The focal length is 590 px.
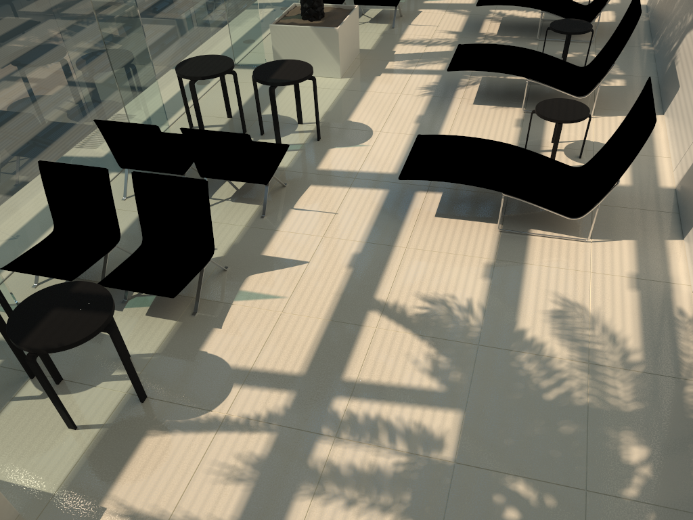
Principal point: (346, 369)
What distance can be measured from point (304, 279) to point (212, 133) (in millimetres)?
1635

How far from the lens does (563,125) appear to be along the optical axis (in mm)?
7082

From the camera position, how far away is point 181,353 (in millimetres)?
4690

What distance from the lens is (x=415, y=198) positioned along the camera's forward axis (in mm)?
6103

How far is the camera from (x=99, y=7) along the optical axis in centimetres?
589

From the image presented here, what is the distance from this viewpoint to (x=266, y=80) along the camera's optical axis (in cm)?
643

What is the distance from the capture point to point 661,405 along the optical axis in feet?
13.5

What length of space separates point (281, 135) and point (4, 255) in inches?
137

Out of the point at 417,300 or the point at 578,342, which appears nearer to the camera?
the point at 578,342

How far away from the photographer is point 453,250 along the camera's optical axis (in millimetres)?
5465

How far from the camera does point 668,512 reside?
3.56 m

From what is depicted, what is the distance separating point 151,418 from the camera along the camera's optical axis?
13.9 ft

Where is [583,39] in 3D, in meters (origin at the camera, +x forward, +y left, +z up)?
(8.98, -3.60, 5.03)

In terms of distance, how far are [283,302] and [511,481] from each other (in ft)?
7.94

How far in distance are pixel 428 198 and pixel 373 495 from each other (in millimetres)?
3558

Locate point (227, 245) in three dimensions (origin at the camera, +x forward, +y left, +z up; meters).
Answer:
(5.68, 1.14, 1.20)

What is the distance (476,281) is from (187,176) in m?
3.56

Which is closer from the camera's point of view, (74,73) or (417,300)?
(417,300)

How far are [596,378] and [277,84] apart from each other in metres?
4.57

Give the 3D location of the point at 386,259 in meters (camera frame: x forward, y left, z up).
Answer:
(5.41, -0.37, 1.01)

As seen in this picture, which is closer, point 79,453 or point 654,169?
point 79,453

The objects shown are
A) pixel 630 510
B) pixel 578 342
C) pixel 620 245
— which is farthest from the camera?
pixel 620 245

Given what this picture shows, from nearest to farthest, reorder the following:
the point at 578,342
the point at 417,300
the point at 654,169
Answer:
the point at 578,342, the point at 417,300, the point at 654,169
